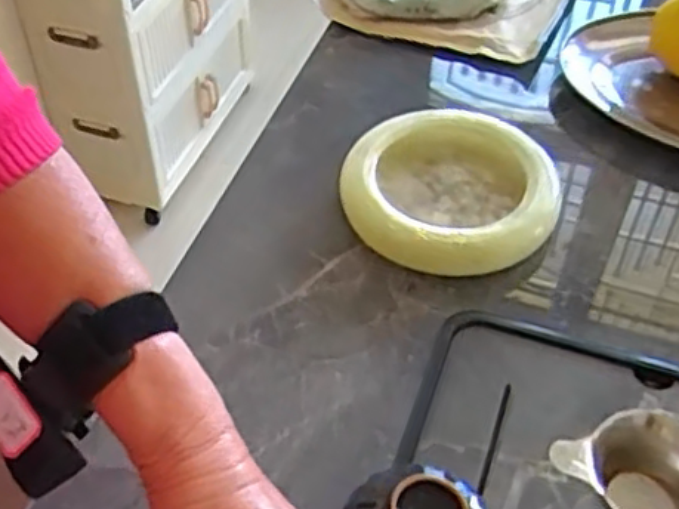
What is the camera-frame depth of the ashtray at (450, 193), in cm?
63.7
